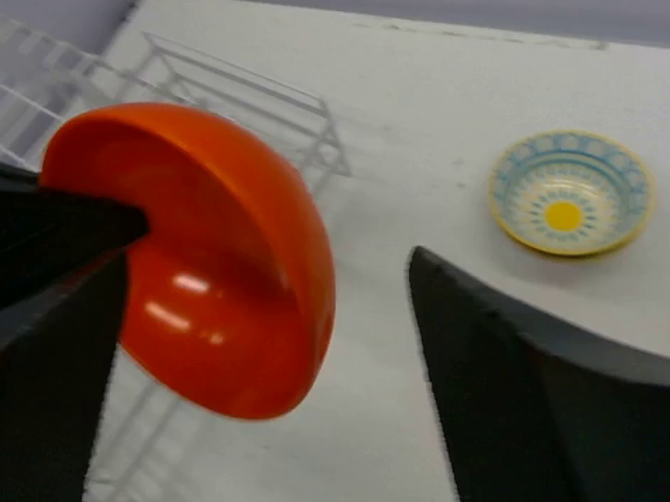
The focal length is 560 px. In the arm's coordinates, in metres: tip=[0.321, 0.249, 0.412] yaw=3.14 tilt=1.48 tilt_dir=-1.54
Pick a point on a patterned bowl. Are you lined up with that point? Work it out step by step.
Patterned bowl: pixel (570, 192)
Spot straight below the gripper: (268, 250)
Error right in the picture ≈ 0.154 m
Error up in the picture ≈ 0.203 m
Picture right, in the arm's axes = (cos(yaw), sin(yaw)) = (cos(3.14), sin(3.14)) = (-1.000, 0.002)
Picture up, in the arm's axes = (-sin(yaw), cos(yaw)) = (-0.002, -1.000)
Move = error right × picture right + error up × picture up = 0.154 × (-1.000, 0.002) + 0.203 × (-0.002, -1.000) = (-0.154, -0.203) m
New position = tip + move = (0.321, 0.249) + (-0.154, -0.203) = (0.167, 0.046) m
Distance to move = √((-0.154)² + (-0.203)²) = 0.255 m
Lined up (within 0.02 m)? 0.255 ≥ 0.02, so no
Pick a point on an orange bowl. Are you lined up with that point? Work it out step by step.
Orange bowl: pixel (229, 316)
Spot straight below the gripper: (268, 250)
Error right in the picture ≈ -0.042 m
Error up in the picture ≈ 0.011 m (measured in the arm's xy plane; from this camera angle, the point appears below the landing spot)
Picture right, in the arm's axes = (cos(yaw), sin(yaw)) = (cos(3.14), sin(3.14)) = (-1.000, 0.002)
Picture up, in the arm's axes = (-sin(yaw), cos(yaw)) = (-0.002, -1.000)
Move = error right × picture right + error up × picture up = -0.042 × (-1.000, 0.002) + 0.011 × (-0.002, -1.000) = (0.042, -0.011) m
New position = tip + move = (0.321, 0.249) + (0.042, -0.011) = (0.363, 0.238) m
Distance to move = √(0.042² + (-0.011)²) = 0.043 m
Lined up (within 0.02 m)? 0.043 ≥ 0.02, so no
